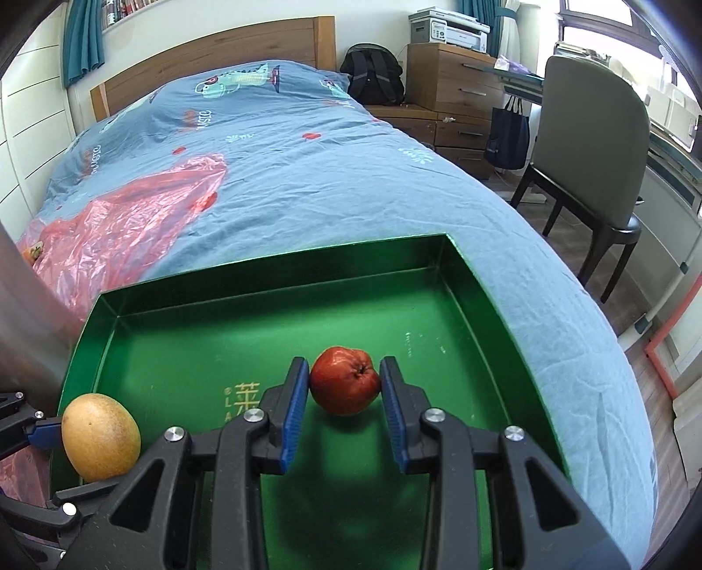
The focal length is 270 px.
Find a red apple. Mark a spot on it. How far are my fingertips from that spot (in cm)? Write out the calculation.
Where the fingertips would meet: at (345, 368), depth ~ 12.9 cm
Red apple: at (345, 382), depth ~ 10.4 cm
Ahead = object depth - fingertip depth = 10.4 - 12.9 = -2.5 cm
Right of the fingertips ~ 0.0 cm
Down from the fingertips ~ -0.1 cm
Total distance = sqrt(ahead**2 + right**2 + down**2) = sqrt((-2.5)**2 + 0.0**2 + (-0.1)**2) = 2.5 cm
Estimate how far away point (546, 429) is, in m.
0.090
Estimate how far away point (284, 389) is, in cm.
9.2
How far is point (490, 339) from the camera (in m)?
0.141
